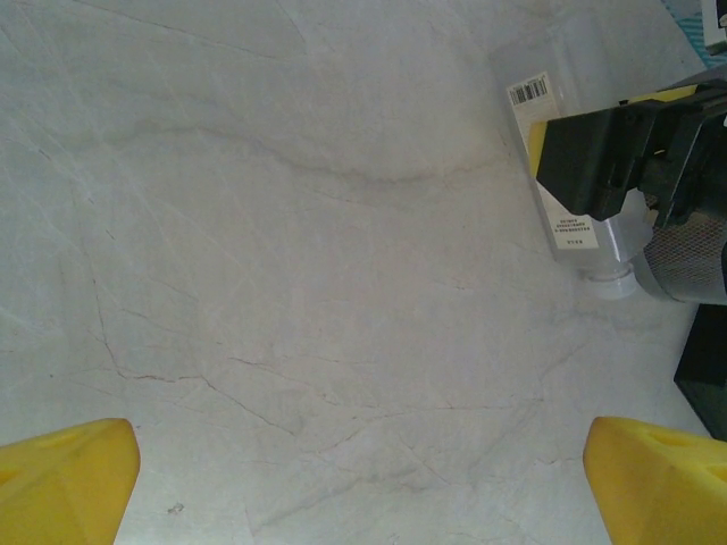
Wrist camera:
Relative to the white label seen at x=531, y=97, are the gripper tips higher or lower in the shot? lower
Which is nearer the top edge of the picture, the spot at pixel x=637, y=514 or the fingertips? the fingertips
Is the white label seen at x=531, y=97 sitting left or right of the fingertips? right
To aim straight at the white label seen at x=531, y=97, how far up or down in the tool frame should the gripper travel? up by 1.9 inches
